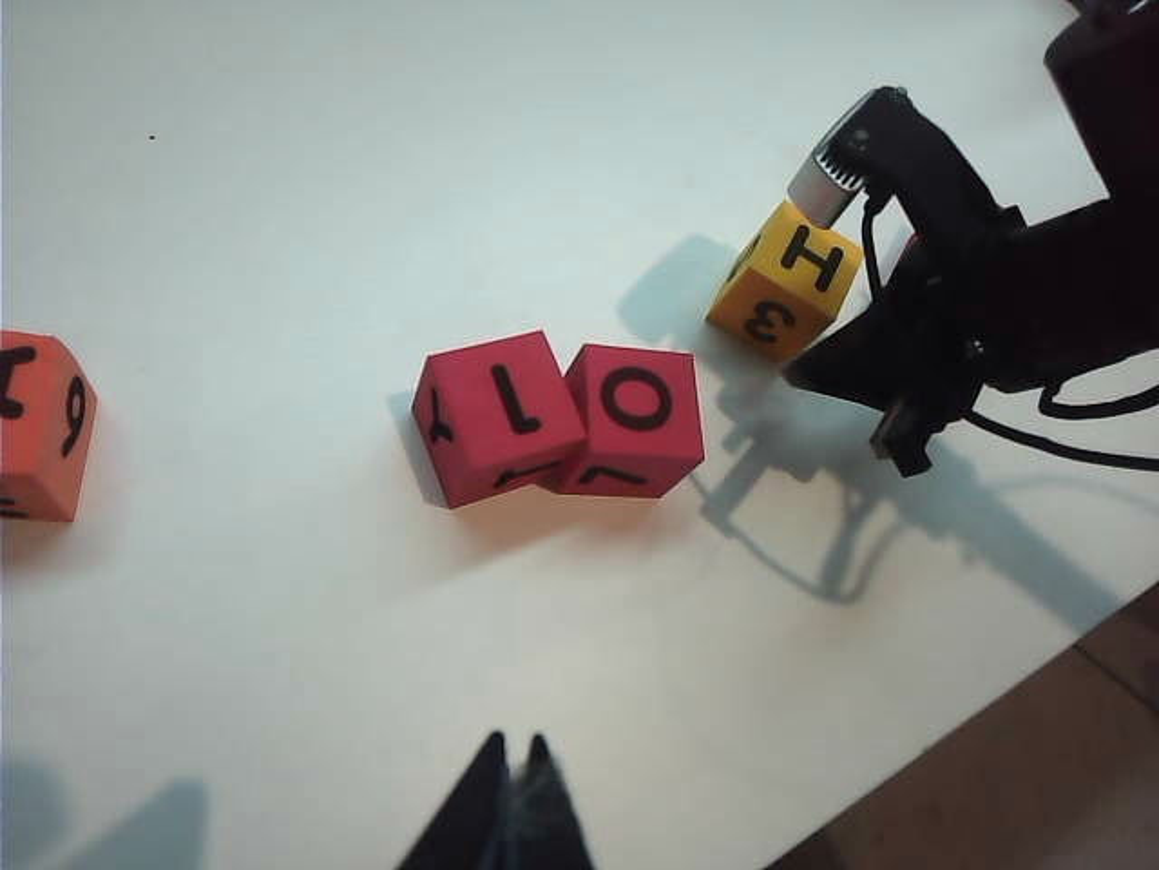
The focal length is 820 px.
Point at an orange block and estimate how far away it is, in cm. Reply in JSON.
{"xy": [46, 394], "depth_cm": 27.1}
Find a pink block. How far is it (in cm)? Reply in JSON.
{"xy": [493, 408], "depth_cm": 31.8}
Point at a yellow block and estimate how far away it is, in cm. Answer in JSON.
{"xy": [786, 285], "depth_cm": 39.1}
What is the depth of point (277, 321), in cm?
35.9
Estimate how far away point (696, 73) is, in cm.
50.1
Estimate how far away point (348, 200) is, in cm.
39.3
